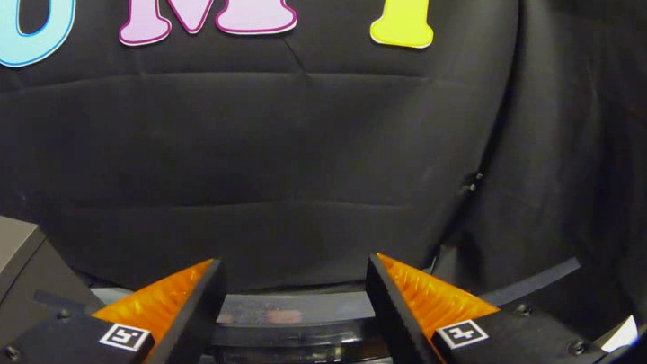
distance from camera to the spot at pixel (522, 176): 25 inches
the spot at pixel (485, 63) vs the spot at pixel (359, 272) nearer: the spot at pixel (485, 63)
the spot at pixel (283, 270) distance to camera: 33 inches
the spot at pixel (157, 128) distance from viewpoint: 21 inches
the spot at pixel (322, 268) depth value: 34 inches
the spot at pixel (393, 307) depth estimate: 4 inches
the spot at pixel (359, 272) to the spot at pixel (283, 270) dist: 10 inches
